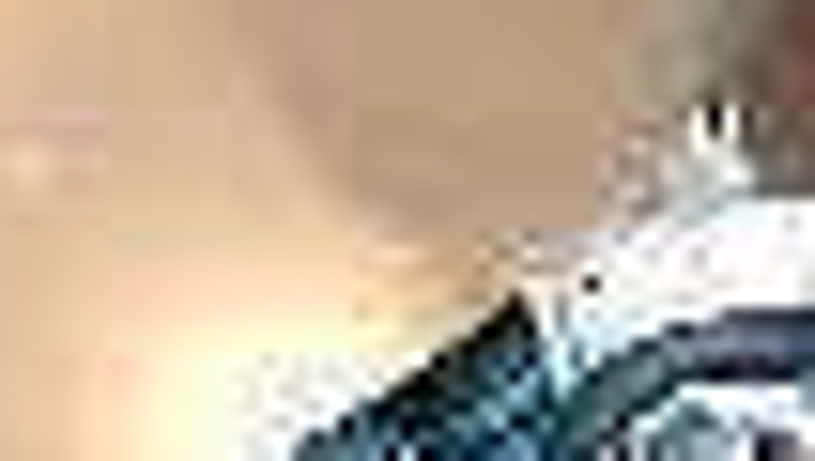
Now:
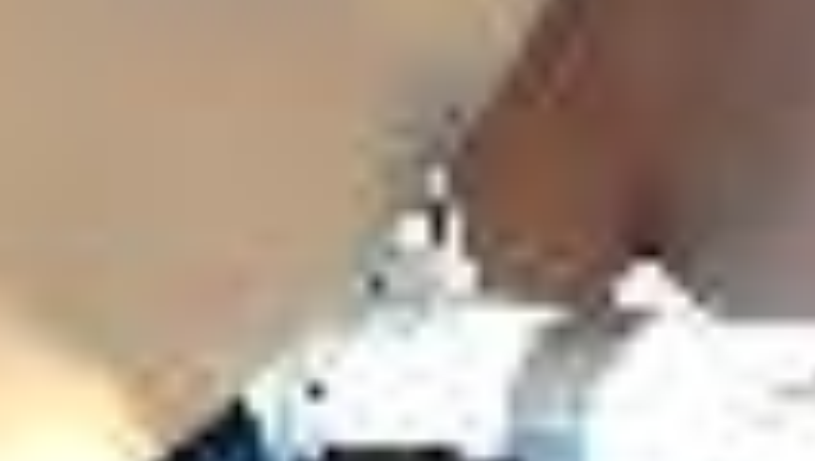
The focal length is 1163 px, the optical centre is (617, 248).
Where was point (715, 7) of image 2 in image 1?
out of view
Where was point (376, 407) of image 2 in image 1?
[660, 298]
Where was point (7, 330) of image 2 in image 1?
[308, 201]
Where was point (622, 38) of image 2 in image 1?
out of view
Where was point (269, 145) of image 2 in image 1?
[572, 23]
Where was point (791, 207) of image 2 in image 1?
out of view
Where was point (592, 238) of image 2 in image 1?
out of view
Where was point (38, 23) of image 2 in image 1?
out of view
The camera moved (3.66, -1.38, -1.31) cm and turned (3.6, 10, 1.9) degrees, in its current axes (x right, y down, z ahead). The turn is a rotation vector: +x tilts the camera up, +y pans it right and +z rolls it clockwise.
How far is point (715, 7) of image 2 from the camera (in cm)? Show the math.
Same point in image 1: out of view, so can't triangulate
Estimated depth: about 199.7 cm
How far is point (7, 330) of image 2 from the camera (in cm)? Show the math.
Same point in image 1: (308, 201)
Lens distortion: too large to triangulate
Estimated depth: about 32.1 cm
